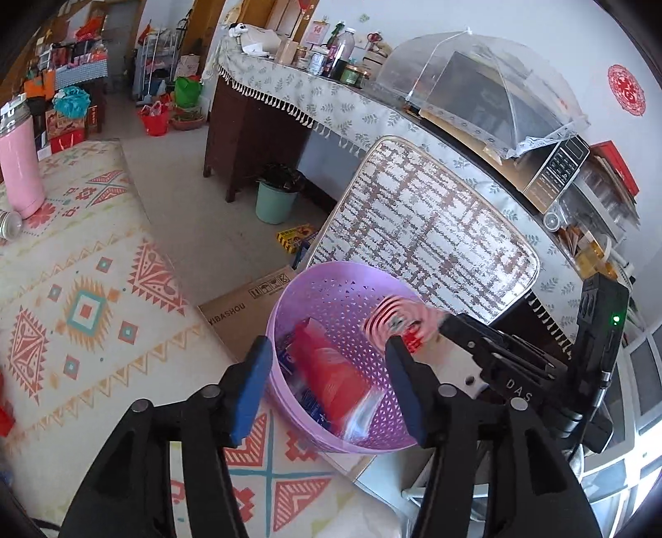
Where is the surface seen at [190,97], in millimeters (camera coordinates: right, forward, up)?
(-1431, 1837, 1822)

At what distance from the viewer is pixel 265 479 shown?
0.14 metres

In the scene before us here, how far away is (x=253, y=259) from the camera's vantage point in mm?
1260

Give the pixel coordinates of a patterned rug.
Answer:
[83, 298]

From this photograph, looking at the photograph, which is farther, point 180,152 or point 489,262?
point 180,152

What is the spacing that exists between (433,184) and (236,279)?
986 millimetres

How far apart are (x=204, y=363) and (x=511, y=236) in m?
0.50

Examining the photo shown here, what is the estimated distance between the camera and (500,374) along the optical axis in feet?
0.40

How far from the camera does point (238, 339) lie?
0.44 m

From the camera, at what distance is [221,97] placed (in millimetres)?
1068

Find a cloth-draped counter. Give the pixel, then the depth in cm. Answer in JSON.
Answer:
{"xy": [331, 111], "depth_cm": 76.0}

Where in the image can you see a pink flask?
(18, 162)

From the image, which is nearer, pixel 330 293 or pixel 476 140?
pixel 330 293

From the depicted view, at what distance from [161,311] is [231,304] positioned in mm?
293

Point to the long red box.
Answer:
[326, 372]

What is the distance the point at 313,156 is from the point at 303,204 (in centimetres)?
33.9

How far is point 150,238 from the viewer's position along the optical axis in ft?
0.78

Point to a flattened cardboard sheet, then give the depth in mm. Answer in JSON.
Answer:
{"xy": [244, 306], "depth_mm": 493}

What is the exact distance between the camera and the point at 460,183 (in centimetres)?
39.9

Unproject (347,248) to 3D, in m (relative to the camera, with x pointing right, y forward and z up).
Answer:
(0.040, 0.555, 0.057)

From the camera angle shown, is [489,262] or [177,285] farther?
[489,262]

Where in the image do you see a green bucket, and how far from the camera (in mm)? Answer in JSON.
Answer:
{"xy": [274, 201], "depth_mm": 1310}

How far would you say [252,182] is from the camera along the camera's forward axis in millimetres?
1450
